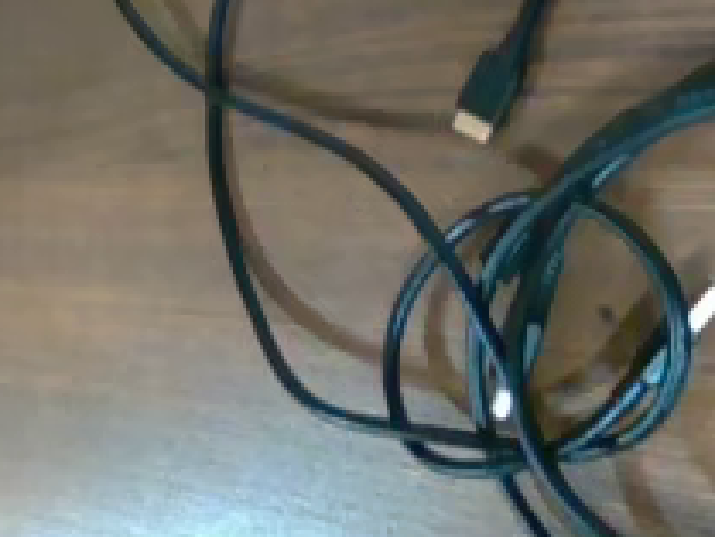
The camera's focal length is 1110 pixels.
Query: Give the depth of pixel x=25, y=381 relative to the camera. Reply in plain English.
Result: The image puts pixel x=25, y=381 at a depth of 0.511 meters.
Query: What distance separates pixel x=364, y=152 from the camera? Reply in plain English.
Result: As far as I can tell, pixel x=364, y=152 is 0.394 meters from the camera.
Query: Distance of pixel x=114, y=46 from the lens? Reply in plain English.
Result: Pixel x=114, y=46 lies at roughly 0.482 meters from the camera.
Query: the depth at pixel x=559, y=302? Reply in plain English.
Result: From the viewpoint of this photo, pixel x=559, y=302 is 0.345 meters away.
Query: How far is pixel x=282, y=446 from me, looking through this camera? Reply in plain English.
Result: From the viewpoint of this photo, pixel x=282, y=446 is 0.410 meters away.
